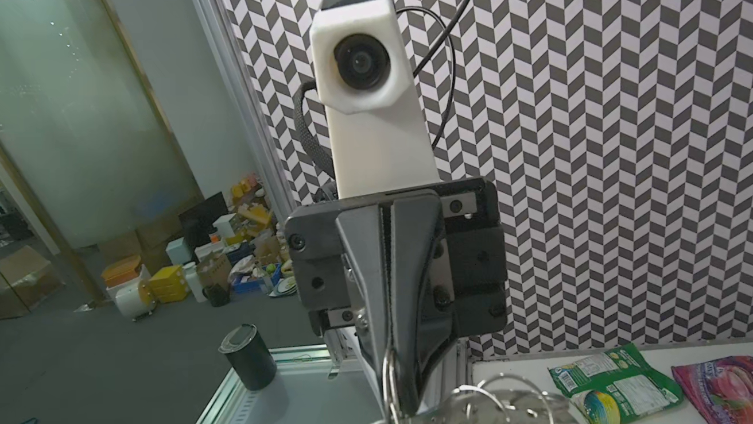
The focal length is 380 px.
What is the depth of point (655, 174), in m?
0.585
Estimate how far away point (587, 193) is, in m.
0.611
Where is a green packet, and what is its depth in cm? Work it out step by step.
Pixel: (615, 389)
Edge pixels: (604, 352), (631, 421)
Apparent span = √((631 − 604)² + (421 − 352)²) = 74 px
Physical span ≈ 12.0 cm
Distance from the camera = focal length × physical span ÷ apparent span = 380 × 12.0 ÷ 74 = 61.6 cm
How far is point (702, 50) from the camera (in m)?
0.508
